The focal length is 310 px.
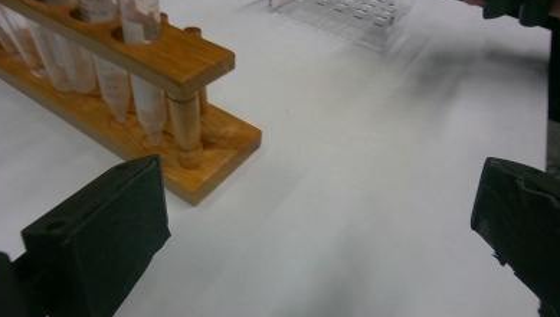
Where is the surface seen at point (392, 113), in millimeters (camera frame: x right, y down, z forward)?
(98, -40, 270)

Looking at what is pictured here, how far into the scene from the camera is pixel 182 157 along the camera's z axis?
0.18 m

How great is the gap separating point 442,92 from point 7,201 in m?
0.35

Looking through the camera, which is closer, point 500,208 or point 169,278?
point 500,208

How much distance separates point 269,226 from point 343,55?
226 mm

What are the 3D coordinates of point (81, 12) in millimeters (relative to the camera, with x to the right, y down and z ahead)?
(-98, -72, 155)

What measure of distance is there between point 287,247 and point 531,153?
224 mm

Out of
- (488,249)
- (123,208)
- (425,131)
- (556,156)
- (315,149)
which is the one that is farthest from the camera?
(556,156)

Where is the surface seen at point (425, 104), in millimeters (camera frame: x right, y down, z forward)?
(135, -50, 284)

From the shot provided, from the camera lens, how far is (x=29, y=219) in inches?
6.74

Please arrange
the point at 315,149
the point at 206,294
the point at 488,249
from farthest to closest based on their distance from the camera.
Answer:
the point at 315,149 > the point at 488,249 > the point at 206,294

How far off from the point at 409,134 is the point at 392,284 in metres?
0.13

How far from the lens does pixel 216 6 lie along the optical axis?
39.0cm

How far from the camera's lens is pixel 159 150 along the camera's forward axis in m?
0.20

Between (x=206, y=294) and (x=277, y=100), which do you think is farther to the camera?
(x=277, y=100)

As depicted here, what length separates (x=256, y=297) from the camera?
154mm

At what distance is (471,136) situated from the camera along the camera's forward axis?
25.8cm

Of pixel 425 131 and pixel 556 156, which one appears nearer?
pixel 425 131

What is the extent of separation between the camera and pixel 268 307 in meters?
0.15

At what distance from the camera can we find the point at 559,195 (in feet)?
0.21

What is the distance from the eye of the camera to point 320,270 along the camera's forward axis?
0.17m

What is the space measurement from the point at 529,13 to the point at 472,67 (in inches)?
2.84

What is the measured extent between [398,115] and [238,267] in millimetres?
187
